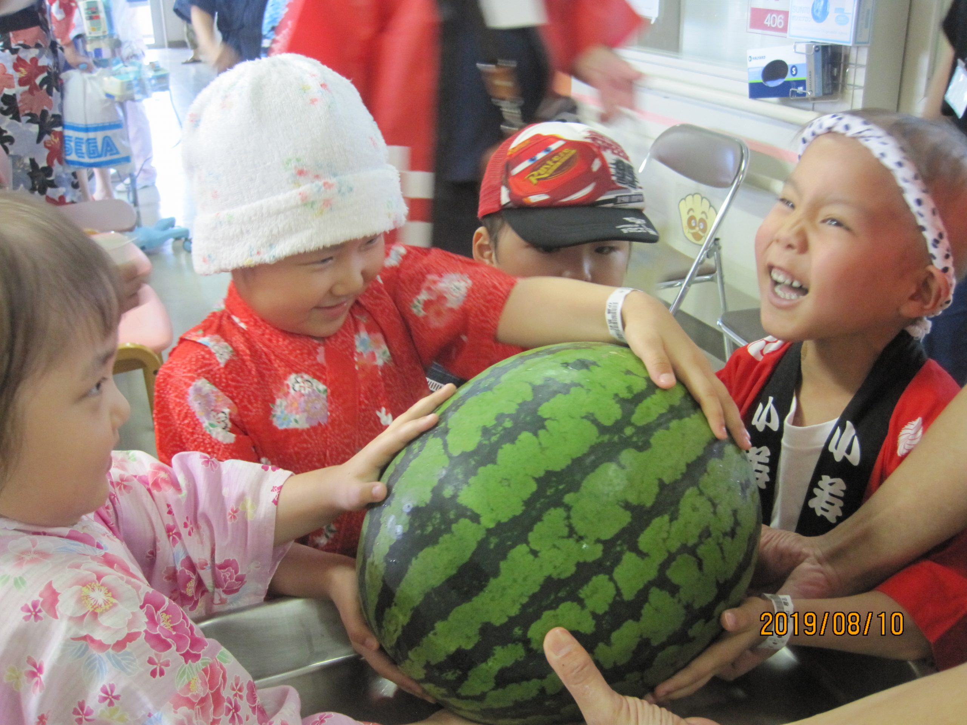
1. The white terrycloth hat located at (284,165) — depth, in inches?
That's 46.6 in.
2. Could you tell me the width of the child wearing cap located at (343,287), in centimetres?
Around 33.2 cm, I'd say.
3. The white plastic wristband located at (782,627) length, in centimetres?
4.8 cm.
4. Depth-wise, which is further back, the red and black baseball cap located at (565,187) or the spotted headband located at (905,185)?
It's the red and black baseball cap.
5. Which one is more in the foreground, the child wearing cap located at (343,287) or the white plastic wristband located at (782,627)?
The white plastic wristband is in front.
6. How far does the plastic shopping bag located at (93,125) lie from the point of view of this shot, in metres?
Estimated at 3.495 m.
